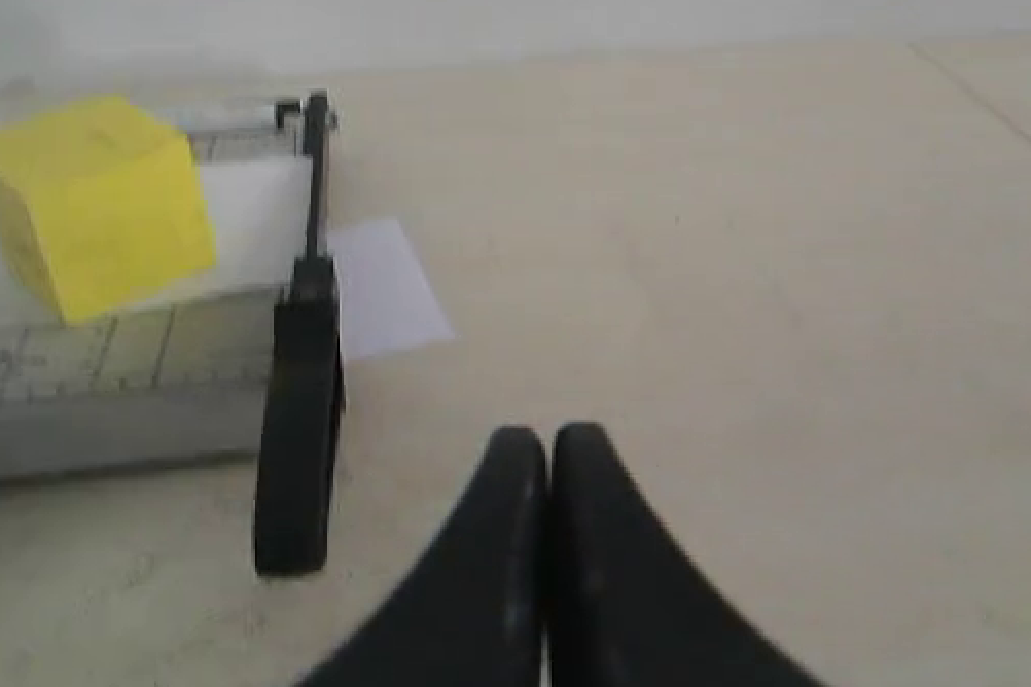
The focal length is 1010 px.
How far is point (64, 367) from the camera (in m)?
0.363
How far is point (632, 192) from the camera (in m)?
0.542
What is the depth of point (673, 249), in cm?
49.3
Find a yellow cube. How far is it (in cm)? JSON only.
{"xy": [89, 186], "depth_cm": 36.5}
